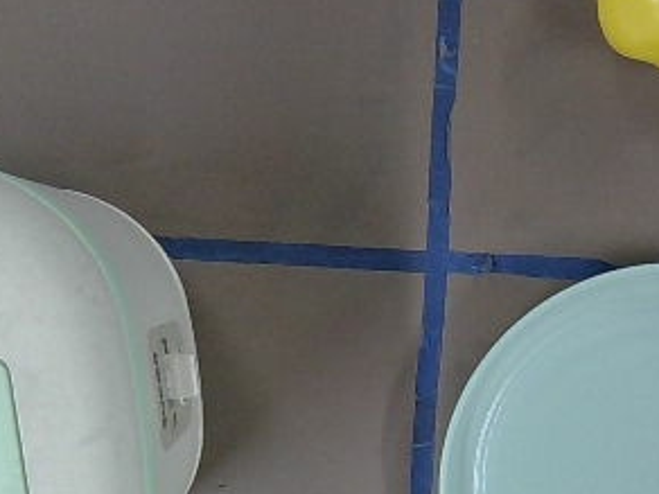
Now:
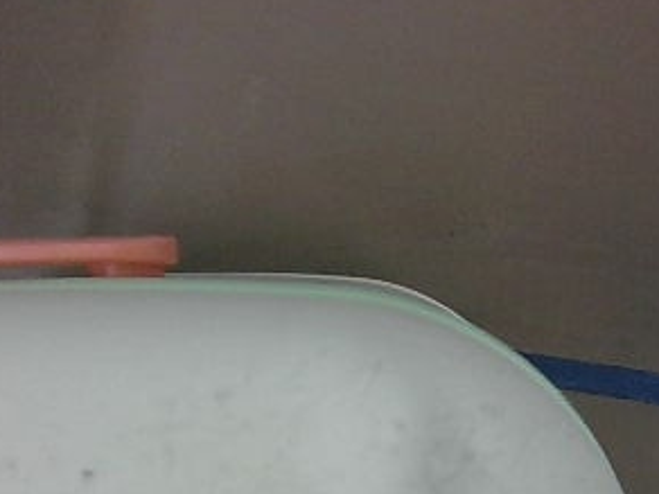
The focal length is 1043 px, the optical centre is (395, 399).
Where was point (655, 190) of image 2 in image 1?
[266, 113]
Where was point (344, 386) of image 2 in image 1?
out of view
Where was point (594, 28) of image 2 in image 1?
[207, 4]
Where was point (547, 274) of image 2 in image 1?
[200, 180]
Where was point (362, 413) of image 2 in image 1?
out of view
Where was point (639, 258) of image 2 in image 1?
[263, 162]
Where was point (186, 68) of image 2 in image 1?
out of view
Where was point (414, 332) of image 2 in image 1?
out of view
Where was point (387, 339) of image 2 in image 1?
out of view
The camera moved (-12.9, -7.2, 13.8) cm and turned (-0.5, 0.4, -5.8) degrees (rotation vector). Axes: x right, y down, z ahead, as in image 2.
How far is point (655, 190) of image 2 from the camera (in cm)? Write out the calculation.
Same point in image 1: (266, 113)
Lens distortion: small
Without the rotation = (266, 113) rotated by (0.5, -0.4, 5.8) degrees = (288, 91)
Disparity in x = 288 - 655 = -367 px
Pixels from centre = 288 - 395 = -107 px
Depth = (focal length × move right - pixels from centre × move ahead) / disparity = (1043 × (-12.9) - (-107) × 13.8) / (-367) = (-13454.7 - (-1476.6)) / (-367) = -11978.1 / (-367) = 32.6 cm
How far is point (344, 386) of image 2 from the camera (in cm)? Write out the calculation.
Same point in image 1: out of view, so can't triangulate
Depth by eye ≈ 15.4 cm
